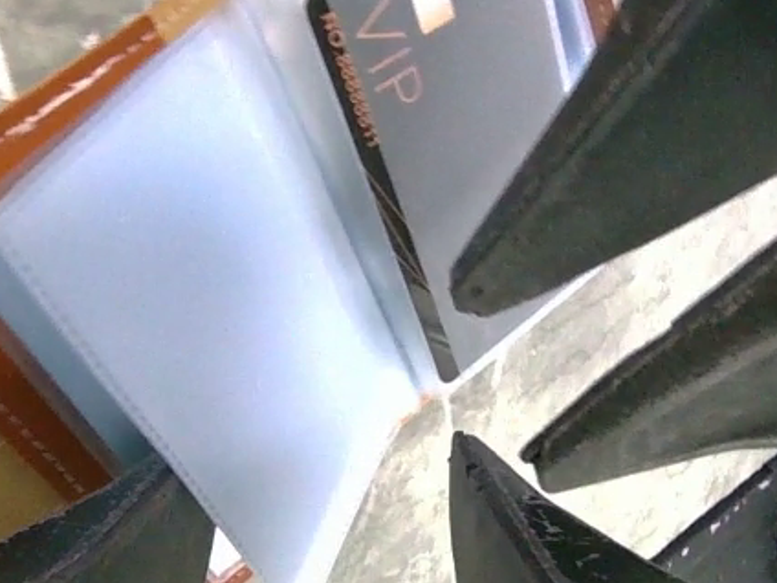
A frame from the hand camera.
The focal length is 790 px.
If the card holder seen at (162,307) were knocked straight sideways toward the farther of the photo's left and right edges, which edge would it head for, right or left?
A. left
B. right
B. right
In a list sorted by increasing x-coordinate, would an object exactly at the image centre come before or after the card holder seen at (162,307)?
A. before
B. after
B. after
